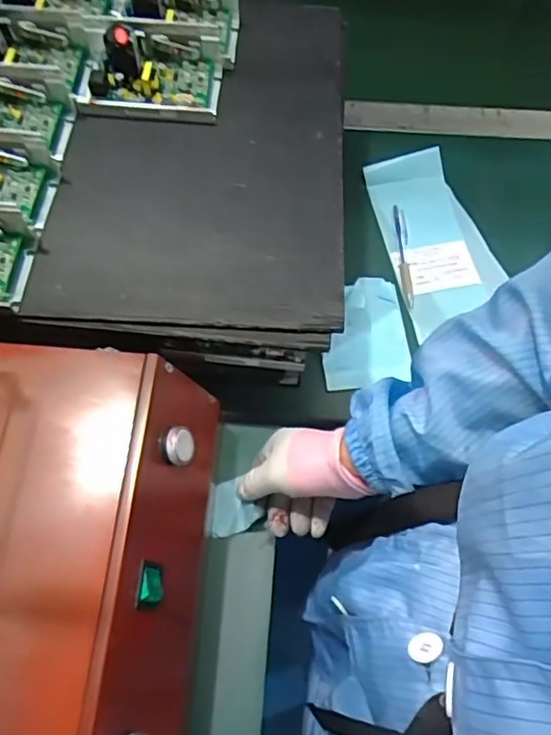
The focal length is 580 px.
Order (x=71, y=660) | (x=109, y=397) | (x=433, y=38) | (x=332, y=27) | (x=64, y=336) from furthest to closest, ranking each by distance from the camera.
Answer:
(x=433, y=38)
(x=332, y=27)
(x=64, y=336)
(x=109, y=397)
(x=71, y=660)

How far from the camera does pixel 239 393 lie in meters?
0.59

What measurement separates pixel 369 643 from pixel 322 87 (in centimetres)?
50.4

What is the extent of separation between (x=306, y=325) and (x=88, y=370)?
0.573 ft

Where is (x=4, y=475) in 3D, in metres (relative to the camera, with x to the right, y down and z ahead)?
(-0.186, 0.074, 0.402)

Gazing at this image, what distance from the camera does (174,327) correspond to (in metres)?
0.48

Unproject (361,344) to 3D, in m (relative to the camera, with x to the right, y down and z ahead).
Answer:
(0.092, -0.024, 0.621)

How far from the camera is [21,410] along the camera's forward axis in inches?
16.54

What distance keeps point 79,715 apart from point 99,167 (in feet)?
1.43

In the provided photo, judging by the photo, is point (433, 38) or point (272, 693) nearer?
point (433, 38)

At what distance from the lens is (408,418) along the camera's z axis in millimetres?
423

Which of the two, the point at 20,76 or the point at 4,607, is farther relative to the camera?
the point at 20,76

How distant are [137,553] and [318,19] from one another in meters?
0.56

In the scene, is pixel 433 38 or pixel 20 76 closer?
pixel 20 76

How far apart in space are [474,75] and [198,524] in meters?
0.94

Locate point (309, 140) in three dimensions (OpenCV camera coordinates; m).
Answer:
(0.033, -0.216, 0.557)

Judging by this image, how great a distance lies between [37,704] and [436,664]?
233mm

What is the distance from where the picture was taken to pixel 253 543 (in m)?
0.54

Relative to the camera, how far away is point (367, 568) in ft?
1.38

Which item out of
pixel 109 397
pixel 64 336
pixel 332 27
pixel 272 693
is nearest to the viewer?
pixel 109 397

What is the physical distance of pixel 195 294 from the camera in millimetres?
487

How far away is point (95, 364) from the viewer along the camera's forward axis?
43.4cm

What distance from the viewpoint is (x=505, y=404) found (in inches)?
15.15
